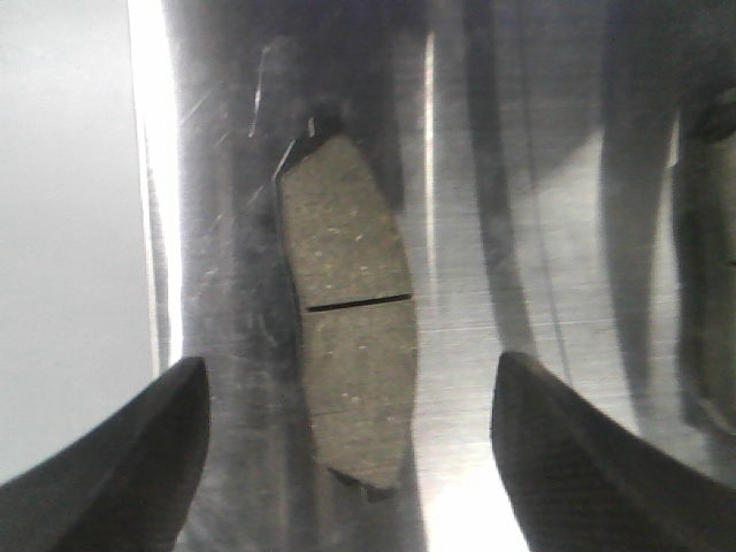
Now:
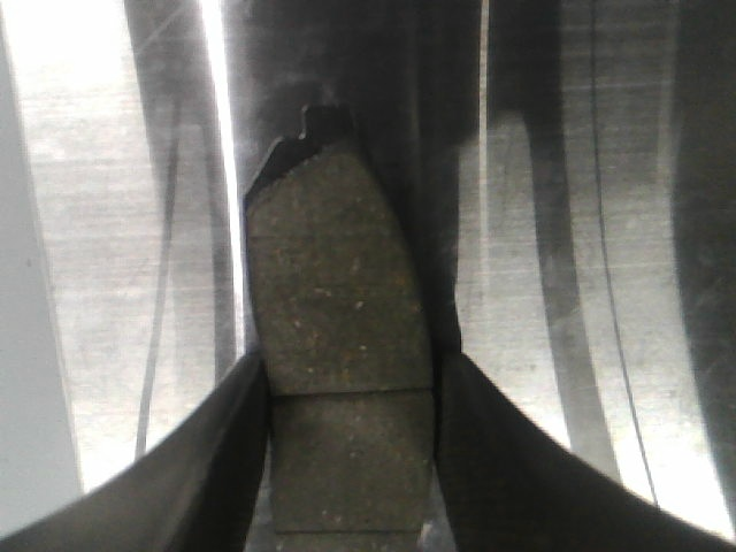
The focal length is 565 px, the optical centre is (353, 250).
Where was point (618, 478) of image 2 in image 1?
hidden
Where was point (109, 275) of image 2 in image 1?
[191, 228]
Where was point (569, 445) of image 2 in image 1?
hidden
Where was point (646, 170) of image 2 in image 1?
[550, 161]
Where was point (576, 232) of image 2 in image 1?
[509, 201]
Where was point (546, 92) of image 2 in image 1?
[484, 110]
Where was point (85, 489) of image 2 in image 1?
hidden
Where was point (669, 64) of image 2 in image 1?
[558, 96]
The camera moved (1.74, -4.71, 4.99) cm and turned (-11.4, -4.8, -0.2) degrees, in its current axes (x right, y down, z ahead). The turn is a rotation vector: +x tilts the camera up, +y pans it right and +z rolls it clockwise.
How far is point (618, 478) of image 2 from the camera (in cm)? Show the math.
In image 1: hidden, so can't triangulate
Depth by eye: about 13.5 cm
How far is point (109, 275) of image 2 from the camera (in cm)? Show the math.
In image 1: (191, 228)
Lens distortion: small
Without the rotation = (191, 228) rotated by (11.4, 4.8, 0.2) degrees = (238, 114)
Disparity in y = 114 - 275 = -161 px
Pixels from centre = 114 - 250 = -136 px
Depth = (focal length * move down - pixels from centre * move ahead) / disparity = (565 * (-4.71) - (-136) * 4.99) / (-161) = (-2661.15 - (-678.64)) / (-161) = -1982.51 / (-161) = 12.3 cm
